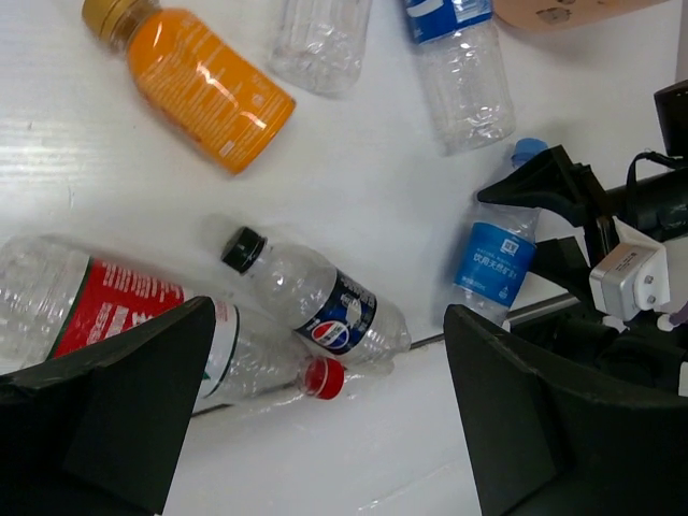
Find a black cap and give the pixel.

(245, 249)

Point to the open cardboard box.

Open cardboard box not found.

